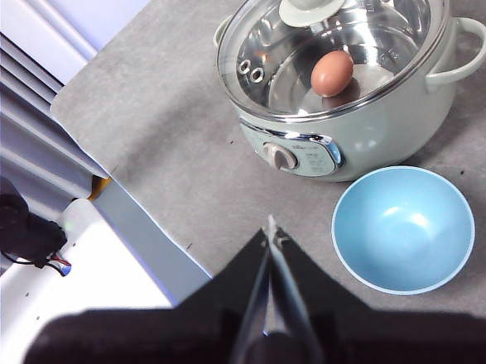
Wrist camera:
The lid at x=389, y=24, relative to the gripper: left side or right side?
right

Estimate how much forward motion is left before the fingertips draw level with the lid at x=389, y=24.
35.5 centimeters

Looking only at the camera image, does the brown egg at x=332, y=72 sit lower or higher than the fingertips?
higher

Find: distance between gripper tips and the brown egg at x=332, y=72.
31.8 centimeters

